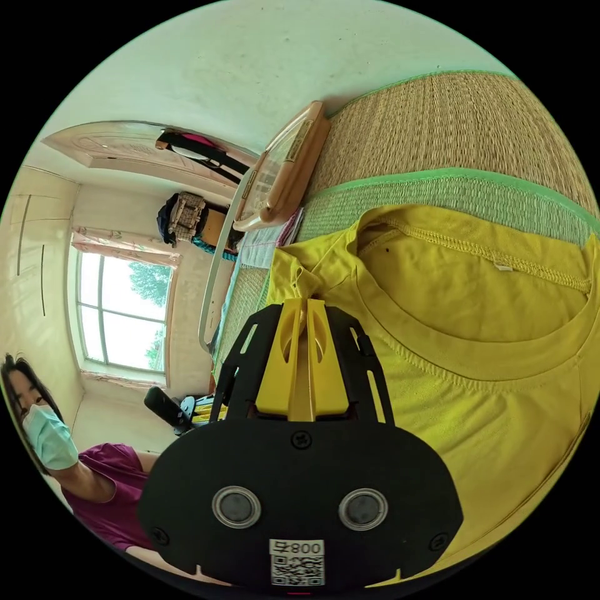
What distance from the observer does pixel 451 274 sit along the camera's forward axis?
0.11 metres

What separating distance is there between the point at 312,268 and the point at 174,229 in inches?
72.22

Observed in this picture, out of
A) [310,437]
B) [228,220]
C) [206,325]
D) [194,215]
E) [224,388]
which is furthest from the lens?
[194,215]

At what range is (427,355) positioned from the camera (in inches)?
4.60

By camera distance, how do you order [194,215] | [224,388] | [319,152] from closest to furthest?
[224,388] < [319,152] < [194,215]

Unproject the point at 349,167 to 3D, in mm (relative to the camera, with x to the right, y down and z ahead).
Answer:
(78, -212, 213)

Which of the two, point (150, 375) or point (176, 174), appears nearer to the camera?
point (176, 174)

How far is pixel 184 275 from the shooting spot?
2342mm

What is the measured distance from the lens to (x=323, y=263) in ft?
0.72

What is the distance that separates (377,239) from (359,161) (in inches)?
5.80

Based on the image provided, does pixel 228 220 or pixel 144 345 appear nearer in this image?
pixel 228 220

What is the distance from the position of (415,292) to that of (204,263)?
2.84 meters

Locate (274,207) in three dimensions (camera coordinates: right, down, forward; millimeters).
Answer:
(-43, -176, 284)

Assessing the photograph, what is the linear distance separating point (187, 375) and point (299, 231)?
3749 millimetres

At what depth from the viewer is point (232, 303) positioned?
0.65 meters

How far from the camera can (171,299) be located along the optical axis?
2.38 metres

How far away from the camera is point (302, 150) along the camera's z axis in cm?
25.3

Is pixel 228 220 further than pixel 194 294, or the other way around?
pixel 194 294

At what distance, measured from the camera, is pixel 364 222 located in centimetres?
15.3

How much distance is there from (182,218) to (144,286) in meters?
1.56

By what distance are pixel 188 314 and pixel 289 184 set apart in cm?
295.4

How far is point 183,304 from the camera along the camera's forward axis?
248.1cm

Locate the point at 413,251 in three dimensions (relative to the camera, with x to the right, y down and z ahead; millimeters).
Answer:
(104, -49, 134)
